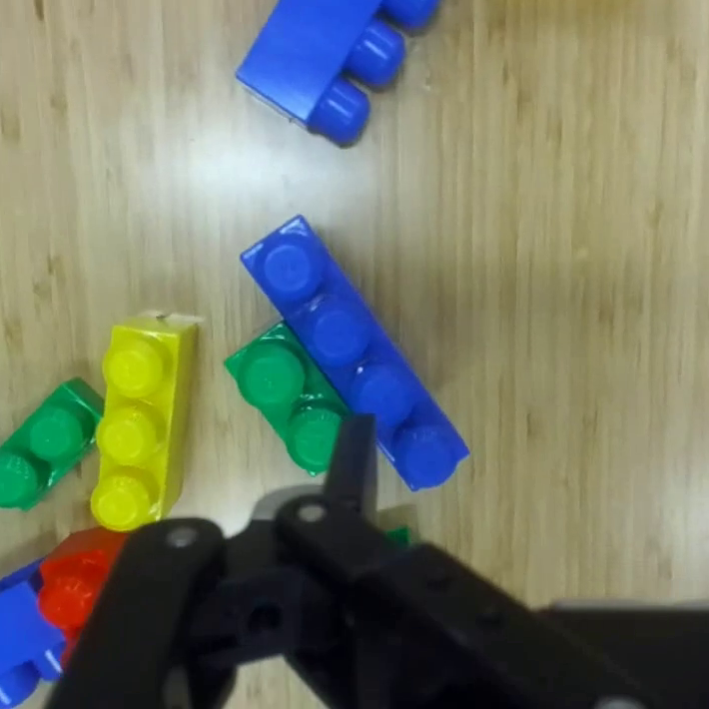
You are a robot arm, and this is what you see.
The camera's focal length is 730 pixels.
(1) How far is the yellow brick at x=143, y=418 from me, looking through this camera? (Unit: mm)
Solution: Roughly 325 millimeters.
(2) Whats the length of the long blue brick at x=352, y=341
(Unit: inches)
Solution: Roughly 4.7 inches.
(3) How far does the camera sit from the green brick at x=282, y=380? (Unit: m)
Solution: Roughly 0.288 meters.
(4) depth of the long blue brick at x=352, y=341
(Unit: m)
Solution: Roughly 0.286 meters.
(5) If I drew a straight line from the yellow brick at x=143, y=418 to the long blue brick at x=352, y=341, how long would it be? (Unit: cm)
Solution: Roughly 11.0 centimeters.
